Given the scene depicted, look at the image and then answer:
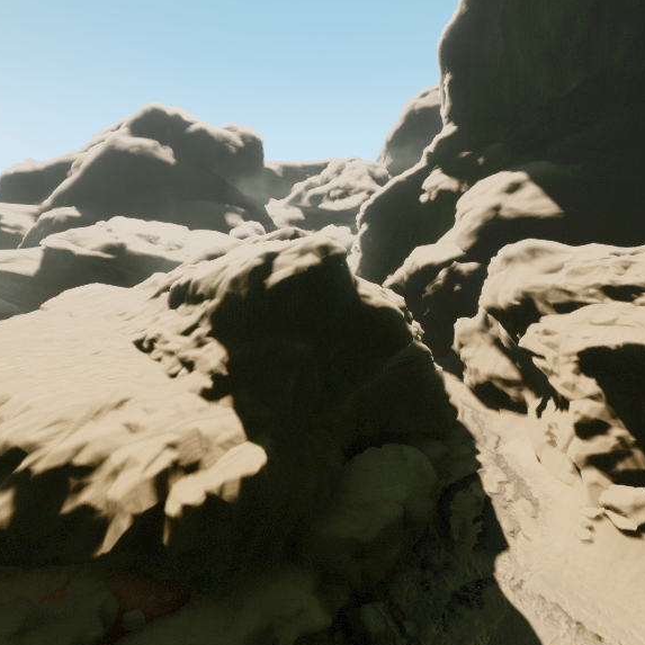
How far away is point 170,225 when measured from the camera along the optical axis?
62.8 metres

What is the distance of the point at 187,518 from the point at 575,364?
1746 centimetres

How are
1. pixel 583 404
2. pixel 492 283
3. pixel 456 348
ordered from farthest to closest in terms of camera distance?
pixel 456 348 → pixel 492 283 → pixel 583 404

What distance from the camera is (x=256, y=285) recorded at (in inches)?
491

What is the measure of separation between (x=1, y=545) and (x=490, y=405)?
26.7m

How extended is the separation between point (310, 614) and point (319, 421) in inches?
254

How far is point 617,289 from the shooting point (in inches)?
747

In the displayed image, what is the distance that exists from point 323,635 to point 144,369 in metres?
9.67

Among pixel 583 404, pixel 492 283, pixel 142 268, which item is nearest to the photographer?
pixel 583 404

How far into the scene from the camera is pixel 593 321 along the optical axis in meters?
18.2

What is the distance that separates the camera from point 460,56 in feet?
130

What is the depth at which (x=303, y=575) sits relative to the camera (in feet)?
36.2

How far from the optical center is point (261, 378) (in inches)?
462

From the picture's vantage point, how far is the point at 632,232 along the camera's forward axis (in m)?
27.1

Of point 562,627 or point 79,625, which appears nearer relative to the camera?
point 79,625

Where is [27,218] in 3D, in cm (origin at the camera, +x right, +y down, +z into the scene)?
(-5804, -2036, 6824)

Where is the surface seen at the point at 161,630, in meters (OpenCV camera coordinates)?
(-4.13, 7.87, 9.10)

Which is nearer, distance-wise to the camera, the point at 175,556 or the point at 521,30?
the point at 175,556

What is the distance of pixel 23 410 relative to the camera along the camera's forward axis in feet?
33.5

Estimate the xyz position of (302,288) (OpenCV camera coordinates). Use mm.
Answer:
(-710, -1142, 12105)

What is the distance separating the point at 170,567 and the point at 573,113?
1840 inches

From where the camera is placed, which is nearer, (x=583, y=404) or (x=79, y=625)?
(x=79, y=625)

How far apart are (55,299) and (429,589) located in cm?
2280
